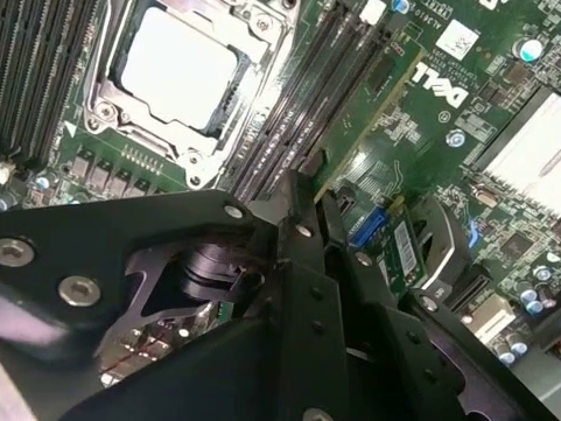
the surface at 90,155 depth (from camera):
0.231 m
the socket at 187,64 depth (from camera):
0.199 m
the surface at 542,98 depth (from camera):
0.189 m
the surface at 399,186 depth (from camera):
0.223 m
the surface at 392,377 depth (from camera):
0.086 m
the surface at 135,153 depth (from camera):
0.229 m
